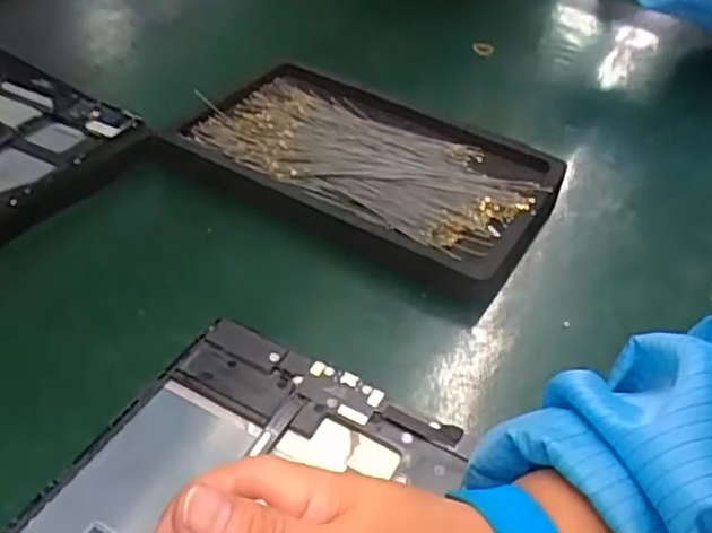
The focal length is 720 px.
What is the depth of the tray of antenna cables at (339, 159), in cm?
50.7
